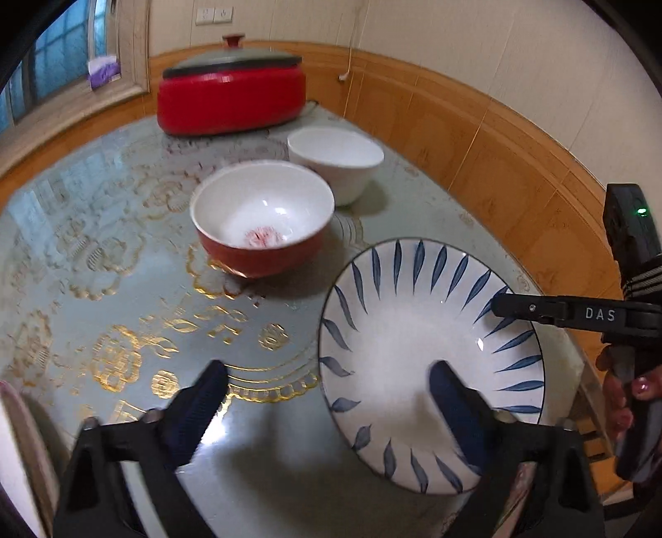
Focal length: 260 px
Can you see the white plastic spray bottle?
no
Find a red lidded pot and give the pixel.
(232, 95)
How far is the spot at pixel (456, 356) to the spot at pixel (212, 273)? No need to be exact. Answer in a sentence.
The vector from the spot at pixel (456, 356) to the spot at pixel (212, 273) has a length of 214 mm.
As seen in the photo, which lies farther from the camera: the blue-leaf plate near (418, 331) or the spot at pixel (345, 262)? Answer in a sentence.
Between the blue-leaf plate near (418, 331) and the spot at pixel (345, 262), the more distant from the lens is the spot at pixel (345, 262).
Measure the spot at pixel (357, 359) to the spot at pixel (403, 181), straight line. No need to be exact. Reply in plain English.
Straight-line distance, the spot at pixel (357, 359) to the spot at pixel (403, 181): 285 mm.
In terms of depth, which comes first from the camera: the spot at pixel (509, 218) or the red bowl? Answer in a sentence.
Comparing the spot at pixel (509, 218) with the red bowl, the nearer to the camera is the red bowl.
